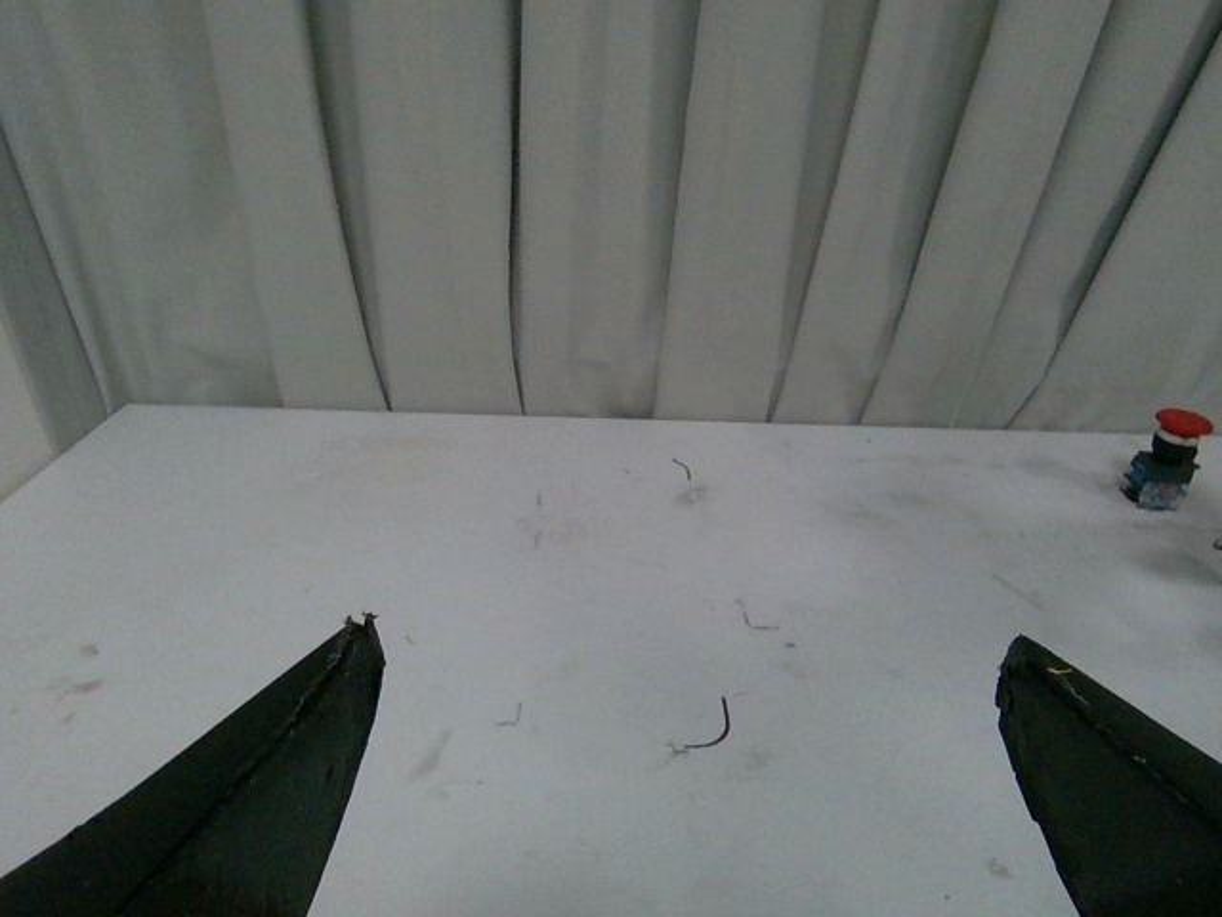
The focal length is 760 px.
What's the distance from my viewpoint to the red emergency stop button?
around 585 millimetres
